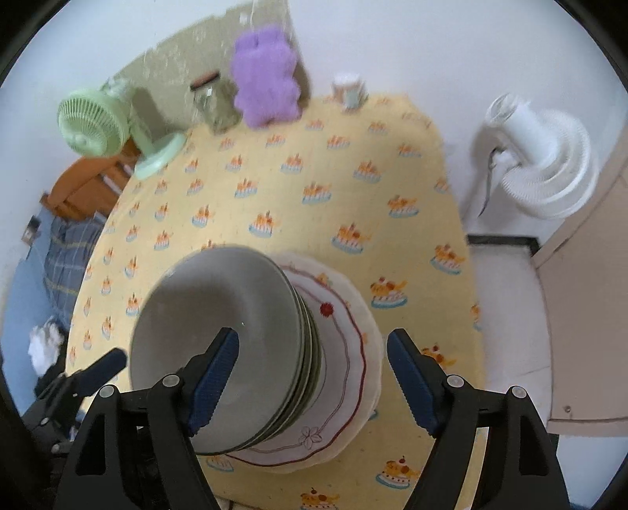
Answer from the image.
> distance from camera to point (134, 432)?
5.8 centimetres
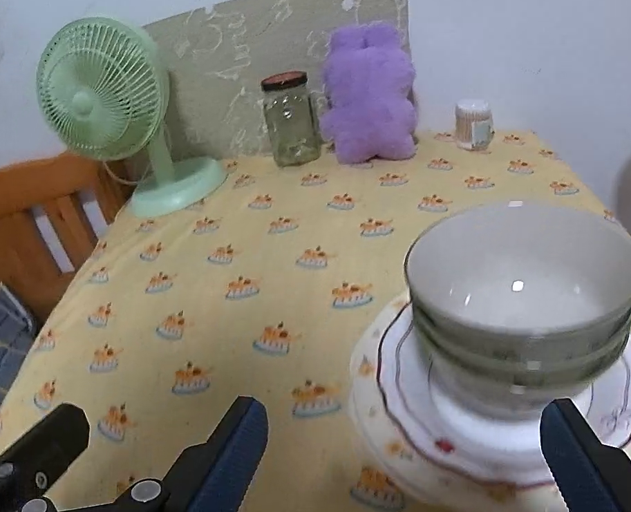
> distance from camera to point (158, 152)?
63.7 centimetres
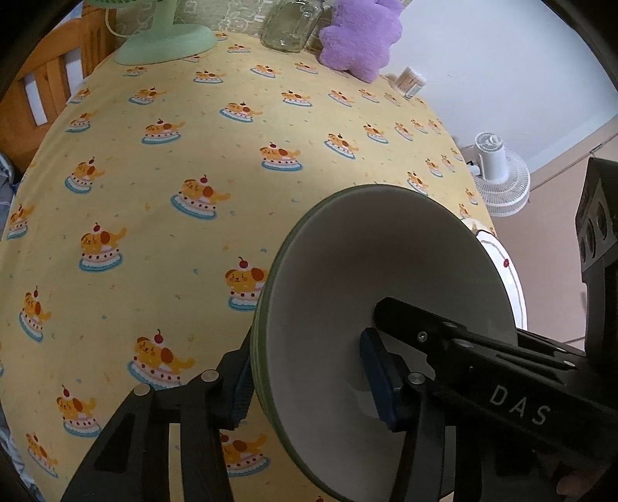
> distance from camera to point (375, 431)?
9.8 centimetres
